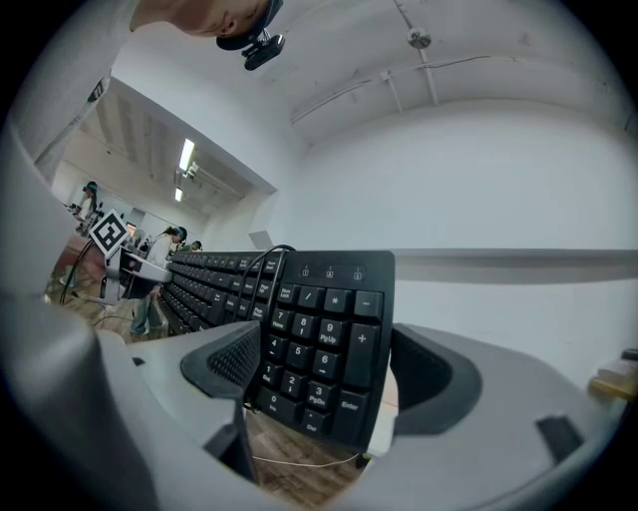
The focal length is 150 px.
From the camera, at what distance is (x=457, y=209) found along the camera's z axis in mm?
604

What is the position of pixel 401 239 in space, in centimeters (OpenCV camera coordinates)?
(42.7, -6.5, 75.1)

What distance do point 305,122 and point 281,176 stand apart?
0.79 metres

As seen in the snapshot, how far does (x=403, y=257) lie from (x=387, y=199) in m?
0.38

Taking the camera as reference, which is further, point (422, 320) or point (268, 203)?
point (268, 203)

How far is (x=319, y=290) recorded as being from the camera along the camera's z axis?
0.10 meters

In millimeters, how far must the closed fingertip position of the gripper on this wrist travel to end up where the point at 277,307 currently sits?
28

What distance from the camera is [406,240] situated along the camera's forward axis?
2.398 feet

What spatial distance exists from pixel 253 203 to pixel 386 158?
225.2 centimetres

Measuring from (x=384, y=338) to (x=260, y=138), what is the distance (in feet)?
6.04

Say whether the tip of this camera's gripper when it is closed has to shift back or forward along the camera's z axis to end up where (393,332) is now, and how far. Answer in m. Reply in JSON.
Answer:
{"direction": "back", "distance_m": 0.019}

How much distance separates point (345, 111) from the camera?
4.278 ft

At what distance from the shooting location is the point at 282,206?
1484mm

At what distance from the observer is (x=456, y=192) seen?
0.62 m

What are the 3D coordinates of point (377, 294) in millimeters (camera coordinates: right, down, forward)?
(36, 28, 92)

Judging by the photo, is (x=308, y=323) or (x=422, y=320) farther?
(x=422, y=320)

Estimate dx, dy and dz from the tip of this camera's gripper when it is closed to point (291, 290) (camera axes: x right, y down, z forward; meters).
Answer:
(-0.015, -0.024, 0.002)

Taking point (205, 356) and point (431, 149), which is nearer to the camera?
point (205, 356)

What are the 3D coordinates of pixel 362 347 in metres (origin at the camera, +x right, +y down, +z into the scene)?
(0.025, 0.059, 0.082)

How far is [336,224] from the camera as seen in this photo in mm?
1069

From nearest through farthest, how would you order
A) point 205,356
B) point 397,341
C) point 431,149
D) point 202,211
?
point 205,356, point 397,341, point 431,149, point 202,211

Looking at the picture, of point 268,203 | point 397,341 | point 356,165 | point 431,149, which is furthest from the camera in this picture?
point 268,203

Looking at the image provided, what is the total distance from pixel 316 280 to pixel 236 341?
0.210 ft

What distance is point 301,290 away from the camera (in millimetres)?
107

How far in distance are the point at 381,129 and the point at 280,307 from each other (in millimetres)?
1709

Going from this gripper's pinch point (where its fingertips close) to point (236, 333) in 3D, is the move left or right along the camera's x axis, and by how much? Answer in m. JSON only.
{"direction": "left", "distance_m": 0.042}

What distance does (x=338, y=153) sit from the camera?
139.5 centimetres
